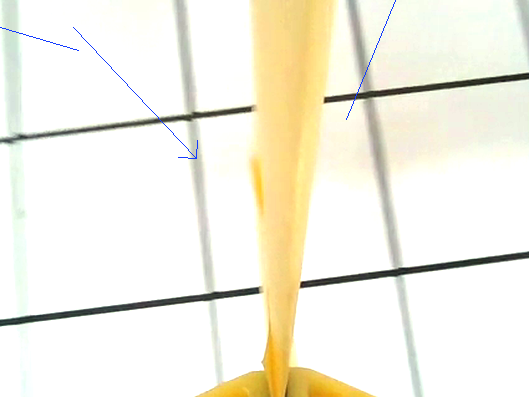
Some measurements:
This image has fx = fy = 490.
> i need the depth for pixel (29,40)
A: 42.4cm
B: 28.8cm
B: 28.8cm
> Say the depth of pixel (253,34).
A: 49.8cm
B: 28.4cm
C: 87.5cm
B: 28.4cm
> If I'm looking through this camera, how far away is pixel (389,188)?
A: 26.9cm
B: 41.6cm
A: 26.9cm
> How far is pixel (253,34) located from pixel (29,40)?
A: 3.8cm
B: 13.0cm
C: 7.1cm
B: 13.0cm
